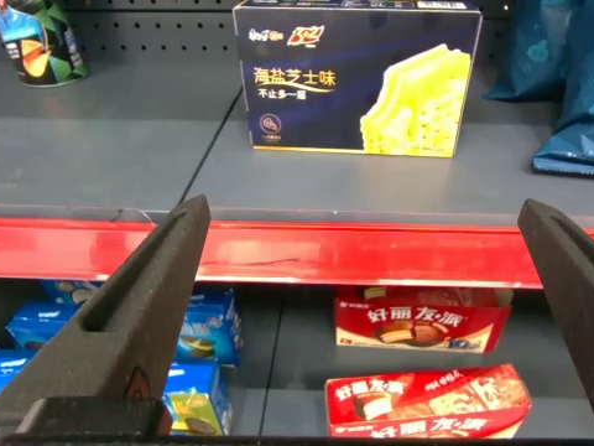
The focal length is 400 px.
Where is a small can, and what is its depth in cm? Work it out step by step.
Position in the image: (36, 32)
Edge pixels: (7, 52), (68, 24)
Size in pixels = √((68 - 7)² + (52 - 24)²) = 67 px
True size ≈ 6.1 cm
Depth = focal length × true size / size in pixels = 400 × 6.1 / 67 = 36.4 cm
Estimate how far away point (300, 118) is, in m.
0.292
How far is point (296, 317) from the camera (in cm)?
65.4
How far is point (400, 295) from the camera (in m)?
0.562
